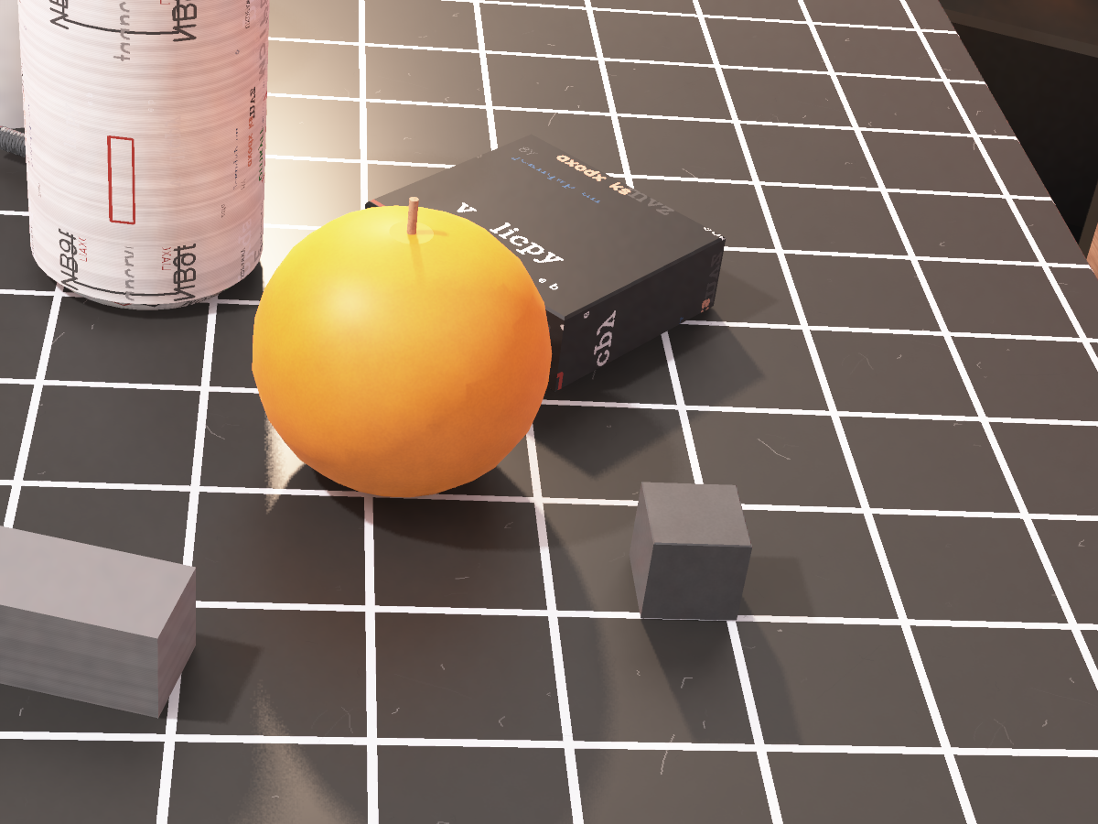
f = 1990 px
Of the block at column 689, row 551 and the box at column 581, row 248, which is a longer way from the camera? box
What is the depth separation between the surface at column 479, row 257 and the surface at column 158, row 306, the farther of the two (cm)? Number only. 8.9
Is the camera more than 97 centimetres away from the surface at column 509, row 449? Nope
